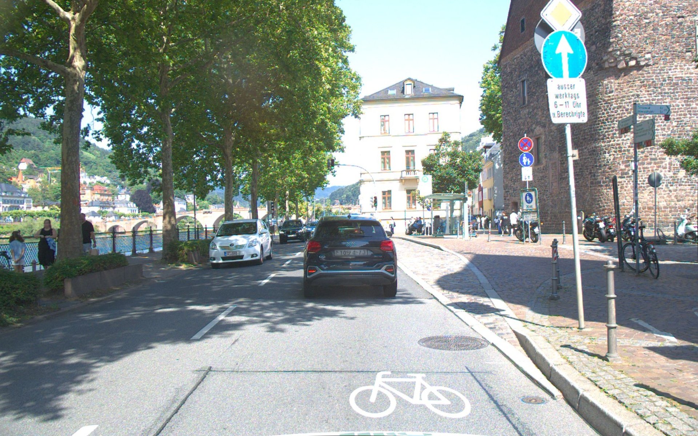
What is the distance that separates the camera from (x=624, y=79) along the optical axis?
3518 centimetres

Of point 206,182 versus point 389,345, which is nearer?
point 389,345

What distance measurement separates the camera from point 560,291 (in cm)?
1051

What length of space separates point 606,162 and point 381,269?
98.2 feet

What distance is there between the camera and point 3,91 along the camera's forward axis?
18271 mm

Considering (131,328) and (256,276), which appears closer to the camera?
(131,328)

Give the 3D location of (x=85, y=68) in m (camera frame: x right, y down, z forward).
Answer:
(-6.78, -3.51, 14.80)

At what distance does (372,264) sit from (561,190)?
3408 centimetres

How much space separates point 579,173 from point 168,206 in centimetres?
2723

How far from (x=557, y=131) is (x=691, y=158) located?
1626cm

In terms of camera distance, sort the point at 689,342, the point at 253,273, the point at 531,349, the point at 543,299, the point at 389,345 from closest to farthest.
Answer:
the point at 689,342 < the point at 531,349 < the point at 389,345 < the point at 543,299 < the point at 253,273

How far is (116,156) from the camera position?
33253 mm

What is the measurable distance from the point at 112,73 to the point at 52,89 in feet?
11.2

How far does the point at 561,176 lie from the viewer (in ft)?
135

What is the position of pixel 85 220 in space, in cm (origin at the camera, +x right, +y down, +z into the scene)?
(-813, 18, 1772)

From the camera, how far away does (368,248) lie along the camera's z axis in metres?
10.4

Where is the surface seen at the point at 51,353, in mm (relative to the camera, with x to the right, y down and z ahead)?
(-3778, 1651, 7324)

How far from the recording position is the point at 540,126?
4425 cm

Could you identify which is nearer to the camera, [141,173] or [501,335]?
[501,335]

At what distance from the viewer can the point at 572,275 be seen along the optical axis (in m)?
13.0

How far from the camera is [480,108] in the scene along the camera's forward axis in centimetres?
7296

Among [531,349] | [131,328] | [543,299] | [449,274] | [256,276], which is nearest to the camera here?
[531,349]

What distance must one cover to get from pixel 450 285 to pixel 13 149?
48.3 feet
